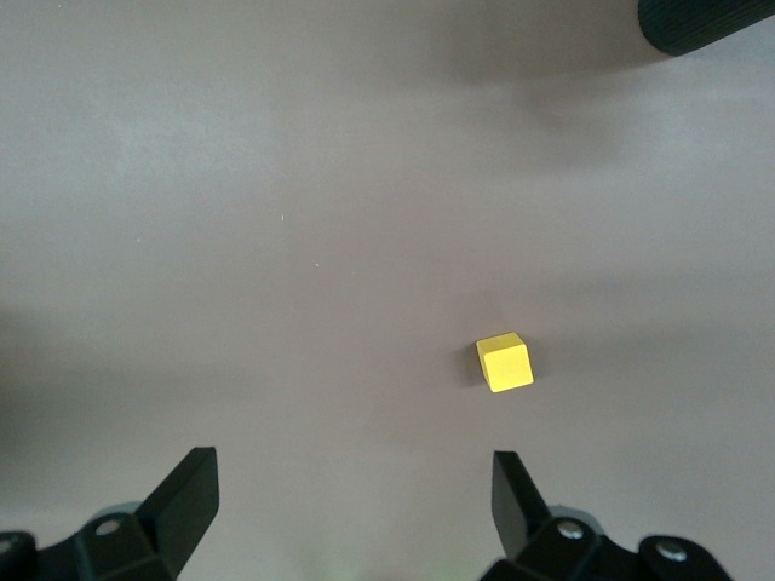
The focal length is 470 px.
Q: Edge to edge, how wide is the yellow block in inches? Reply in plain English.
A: Approximately 2.1 in.
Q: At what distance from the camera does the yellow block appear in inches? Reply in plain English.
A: 21.0 in from the camera.
